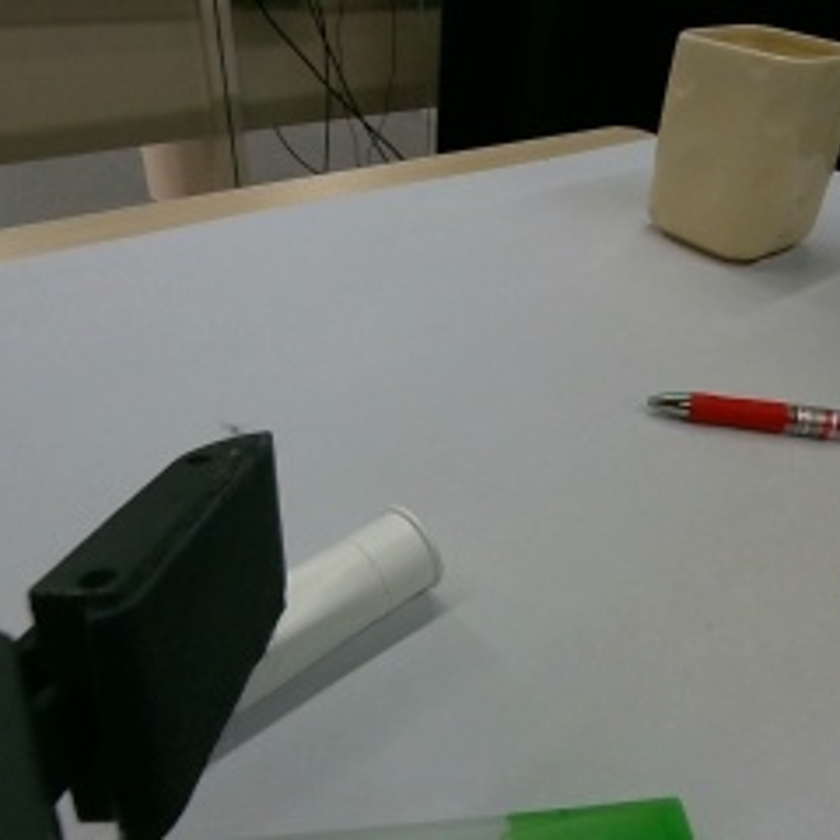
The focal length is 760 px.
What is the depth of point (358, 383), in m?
0.32
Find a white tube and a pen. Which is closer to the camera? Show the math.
White tube: pixel (376, 568), depth ≈ 20.6 cm
Pen: pixel (740, 411), depth ≈ 30.4 cm
Comparison: 20.6 < 30.4
Closer: white tube
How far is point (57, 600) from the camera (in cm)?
6.3
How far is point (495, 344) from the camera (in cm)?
34.9
